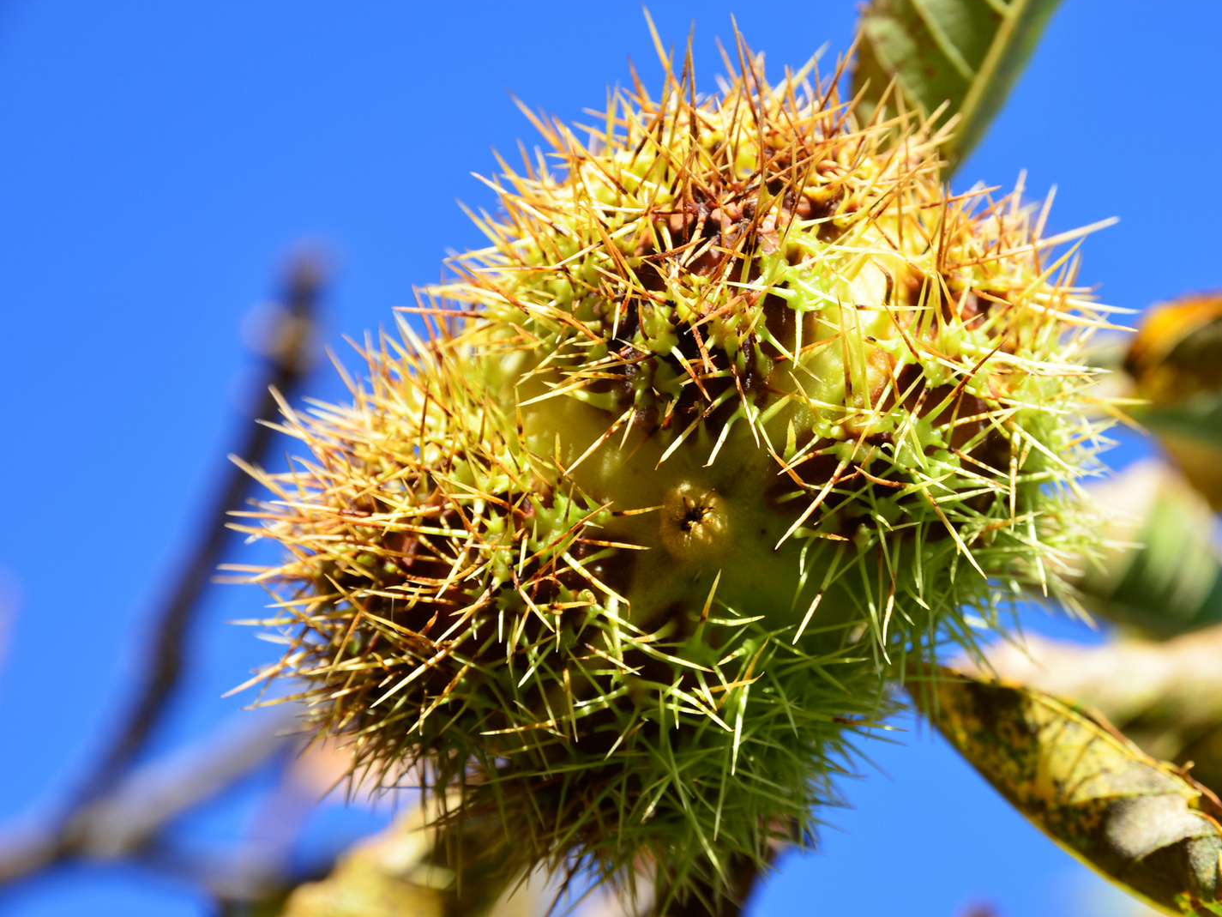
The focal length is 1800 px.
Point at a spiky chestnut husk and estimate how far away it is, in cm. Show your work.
Location: (689, 476)
Opposite edges: (360, 765), (1019, 193)
Span in pixels = √((1019 - 360)² + (765 - 193)²) = 873 px
Actual span ≈ 5.7 cm
Distance from the camera = focal length × actual span / span in pixels = 1800 × 5.7 / 873 = 11.8 cm
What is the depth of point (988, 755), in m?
0.131
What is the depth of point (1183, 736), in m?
0.161
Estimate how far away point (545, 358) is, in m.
0.118
